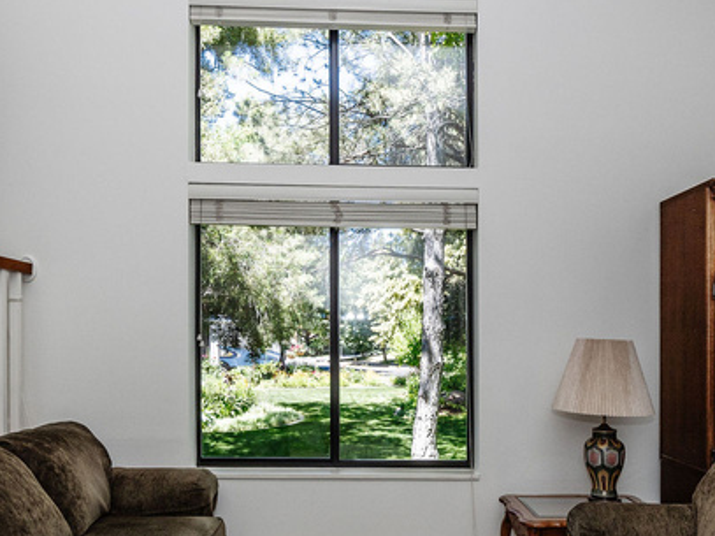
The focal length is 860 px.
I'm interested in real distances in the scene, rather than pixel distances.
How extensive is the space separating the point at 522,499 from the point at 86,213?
2635 millimetres

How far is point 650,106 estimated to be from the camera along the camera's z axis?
4598 mm

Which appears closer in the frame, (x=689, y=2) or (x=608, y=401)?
(x=608, y=401)

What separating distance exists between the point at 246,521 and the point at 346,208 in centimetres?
172

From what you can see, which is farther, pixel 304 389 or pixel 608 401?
pixel 304 389

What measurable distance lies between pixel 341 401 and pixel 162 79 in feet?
6.19

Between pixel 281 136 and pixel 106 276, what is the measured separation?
118 centimetres

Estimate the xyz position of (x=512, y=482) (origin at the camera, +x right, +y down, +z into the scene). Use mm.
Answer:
(816, 1132, 4373)

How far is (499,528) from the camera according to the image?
4.38m

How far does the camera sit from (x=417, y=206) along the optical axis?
4.55 m

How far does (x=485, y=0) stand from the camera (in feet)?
15.2

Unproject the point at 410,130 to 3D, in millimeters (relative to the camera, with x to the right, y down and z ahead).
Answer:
(290, -714, 4728)

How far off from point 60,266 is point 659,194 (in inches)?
123

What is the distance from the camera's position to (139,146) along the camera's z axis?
452 centimetres

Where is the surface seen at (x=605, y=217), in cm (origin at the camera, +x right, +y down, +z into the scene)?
(131, -25, 453)

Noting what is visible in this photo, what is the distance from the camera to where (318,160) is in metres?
4.69

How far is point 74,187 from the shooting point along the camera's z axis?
4499mm

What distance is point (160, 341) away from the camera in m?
4.44

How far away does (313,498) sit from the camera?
4.40 m

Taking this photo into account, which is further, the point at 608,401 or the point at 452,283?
the point at 452,283

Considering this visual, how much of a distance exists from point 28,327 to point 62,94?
1.19 metres
